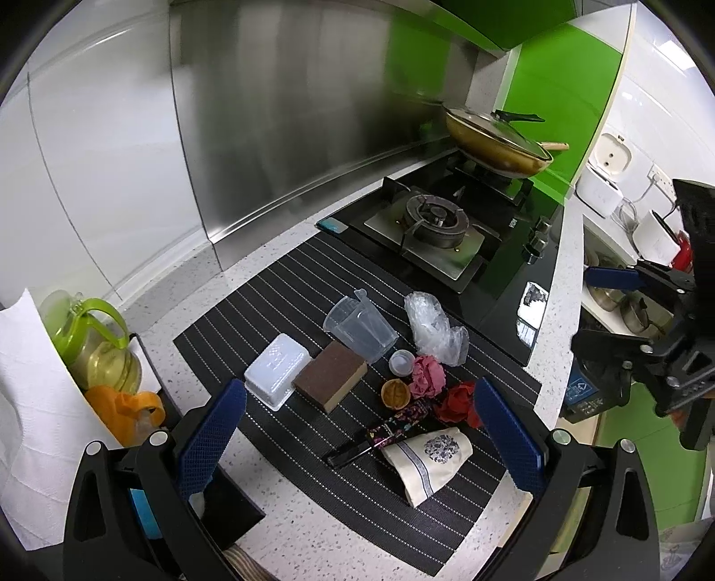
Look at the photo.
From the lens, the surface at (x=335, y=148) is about 43.5 cm away.
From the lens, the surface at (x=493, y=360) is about 34.5 cm away.
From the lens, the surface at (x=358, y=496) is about 23.2 cm away.
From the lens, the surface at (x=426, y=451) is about 24.1 cm away.
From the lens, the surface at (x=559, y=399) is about 31.3 cm away.
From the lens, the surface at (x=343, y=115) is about 39.5 cm away.
